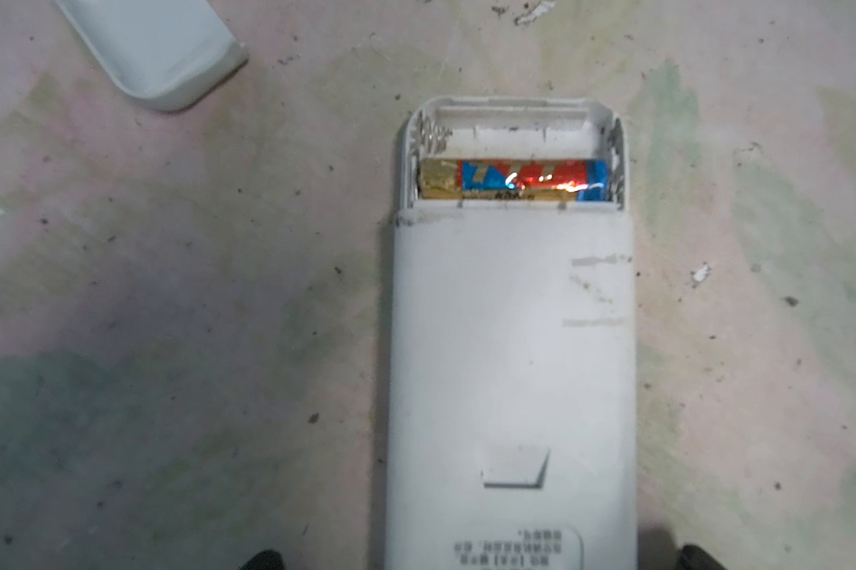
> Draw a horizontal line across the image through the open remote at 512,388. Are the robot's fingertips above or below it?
Below.
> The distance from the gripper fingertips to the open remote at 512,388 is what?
Approx. 42 millimetres.
